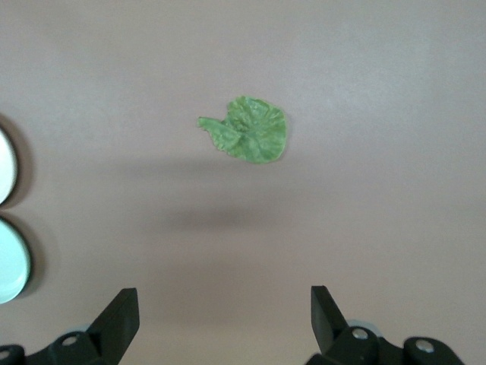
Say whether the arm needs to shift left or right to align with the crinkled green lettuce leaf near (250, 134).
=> Right
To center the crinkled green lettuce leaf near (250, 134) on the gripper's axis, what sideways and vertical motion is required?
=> Right 24 mm, then up 102 mm
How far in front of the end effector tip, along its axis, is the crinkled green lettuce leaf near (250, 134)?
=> Around 334 mm
